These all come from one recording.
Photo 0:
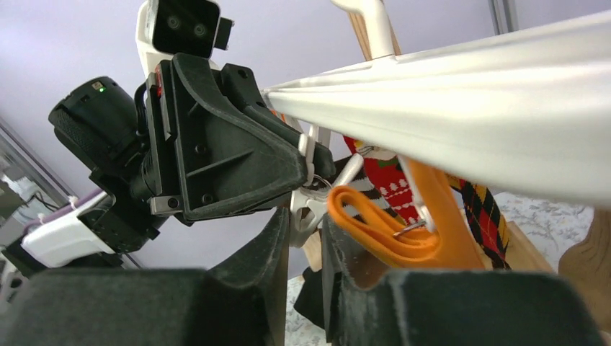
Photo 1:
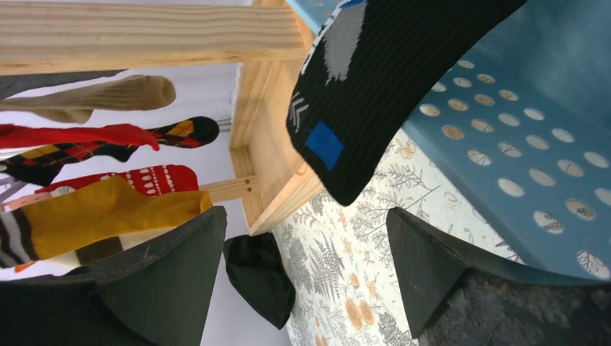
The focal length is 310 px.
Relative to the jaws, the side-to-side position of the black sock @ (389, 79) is 34 mm right.
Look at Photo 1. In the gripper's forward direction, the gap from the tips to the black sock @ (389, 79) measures 31 mm.
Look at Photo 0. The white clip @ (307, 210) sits 156 mm from the camera.
